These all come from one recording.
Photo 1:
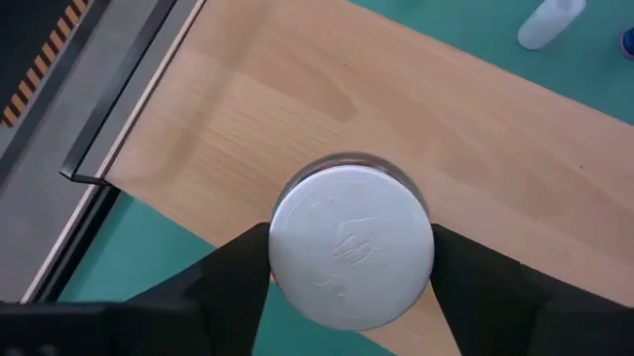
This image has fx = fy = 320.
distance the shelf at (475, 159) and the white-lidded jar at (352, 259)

Approx. 14.7 cm

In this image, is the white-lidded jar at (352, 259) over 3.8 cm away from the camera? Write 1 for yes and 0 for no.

1

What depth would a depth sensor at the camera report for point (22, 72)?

Approx. 138.1 cm

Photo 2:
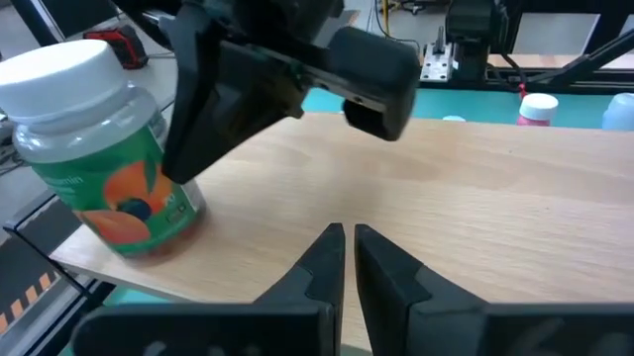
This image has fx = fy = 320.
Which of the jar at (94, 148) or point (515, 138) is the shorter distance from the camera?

The jar at (94, 148)

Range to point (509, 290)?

Approx. 15.3 cm

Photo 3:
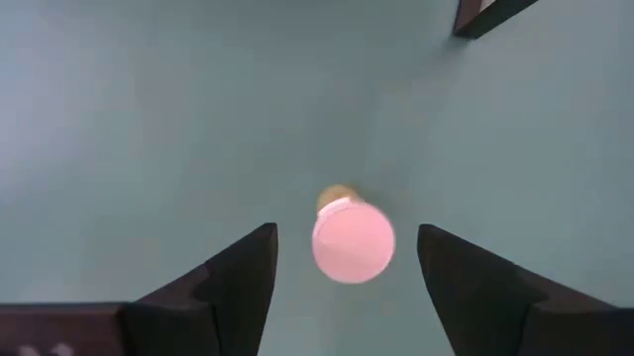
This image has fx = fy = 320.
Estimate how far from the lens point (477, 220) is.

Approx. 15.6 cm

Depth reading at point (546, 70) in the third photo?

Approx. 15.0 cm

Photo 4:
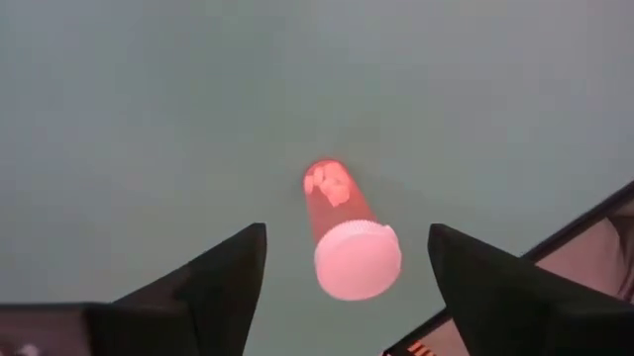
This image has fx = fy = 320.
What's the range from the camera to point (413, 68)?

Approx. 13.1 cm

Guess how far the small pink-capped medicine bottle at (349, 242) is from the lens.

Approx. 8.8 cm

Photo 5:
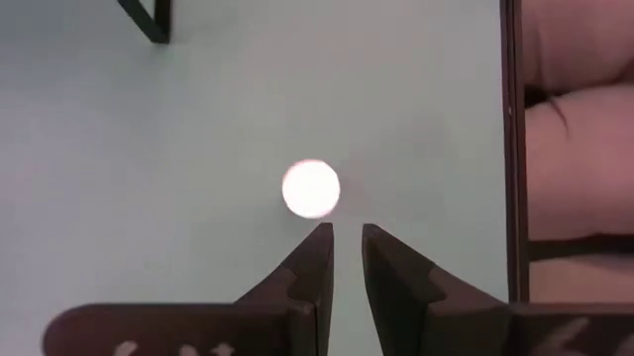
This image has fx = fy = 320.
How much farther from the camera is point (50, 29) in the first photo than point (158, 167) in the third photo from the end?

124.1 cm

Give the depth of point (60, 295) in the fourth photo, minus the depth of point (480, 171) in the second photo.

-6.7 cm

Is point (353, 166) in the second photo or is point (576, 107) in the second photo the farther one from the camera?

Point (576, 107) in the second photo

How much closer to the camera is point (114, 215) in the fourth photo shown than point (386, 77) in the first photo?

8.0 cm

